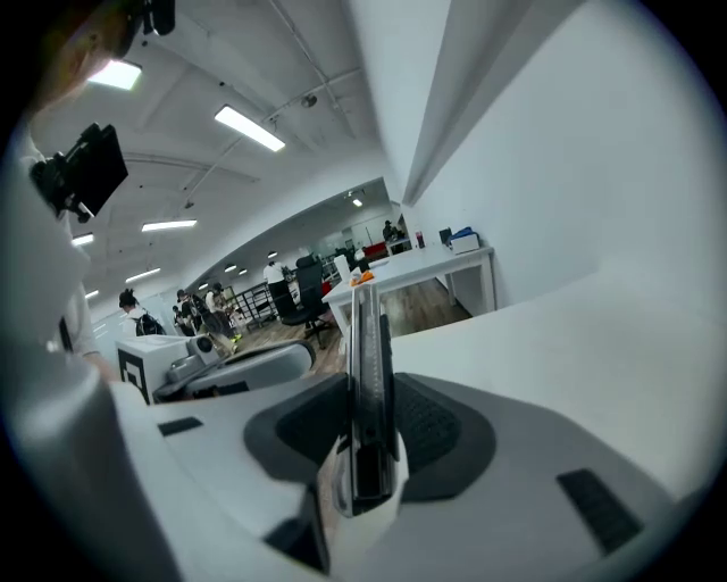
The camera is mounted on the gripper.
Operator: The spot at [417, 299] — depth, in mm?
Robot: approx. 2427 mm
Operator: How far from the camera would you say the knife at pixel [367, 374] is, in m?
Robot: approx. 0.105 m
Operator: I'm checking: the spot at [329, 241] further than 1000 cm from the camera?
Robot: nope
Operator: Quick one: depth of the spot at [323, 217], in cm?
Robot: approx. 470.0 cm
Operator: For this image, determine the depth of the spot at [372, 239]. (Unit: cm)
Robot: approx. 477.1 cm
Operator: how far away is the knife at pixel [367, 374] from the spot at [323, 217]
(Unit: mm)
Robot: approx. 5203 mm
